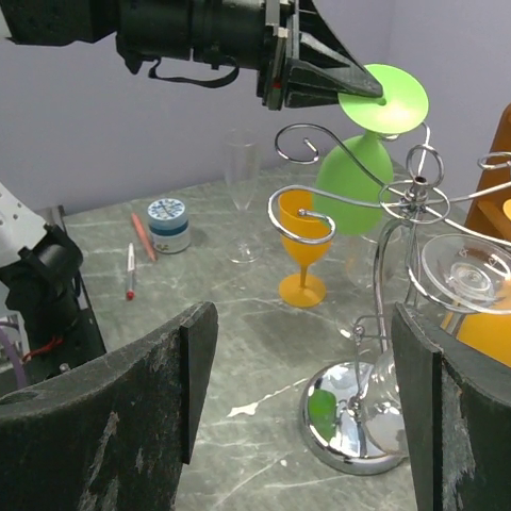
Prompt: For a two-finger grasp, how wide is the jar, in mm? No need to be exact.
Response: 62 mm.

